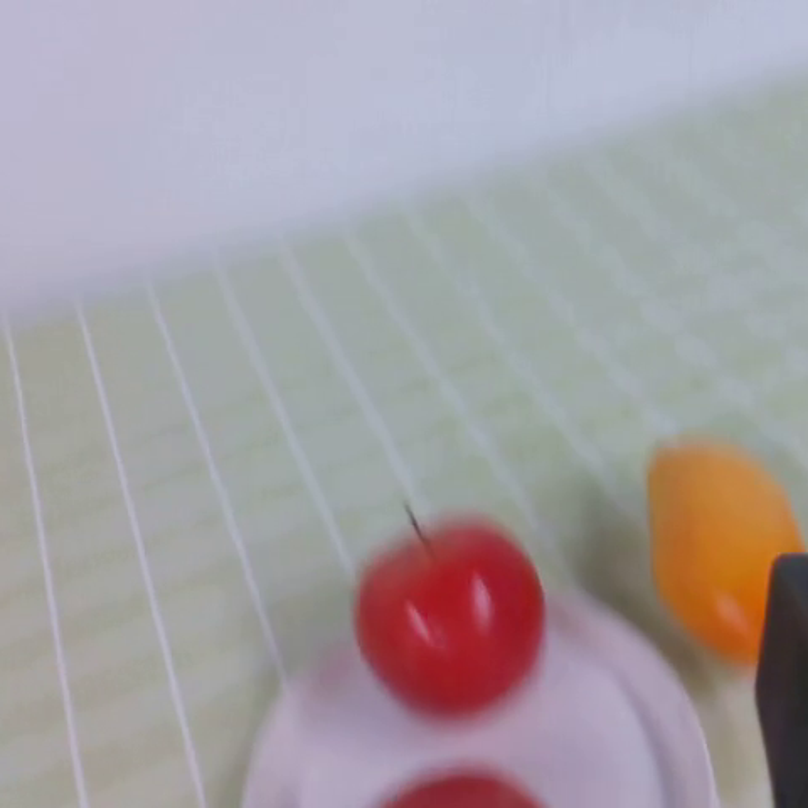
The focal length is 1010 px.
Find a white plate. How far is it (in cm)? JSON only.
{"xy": [600, 731], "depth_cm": 43.9}
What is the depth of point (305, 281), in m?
0.746
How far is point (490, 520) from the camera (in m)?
0.546
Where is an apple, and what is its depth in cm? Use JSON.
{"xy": [451, 610], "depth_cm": 39.0}
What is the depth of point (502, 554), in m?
0.414
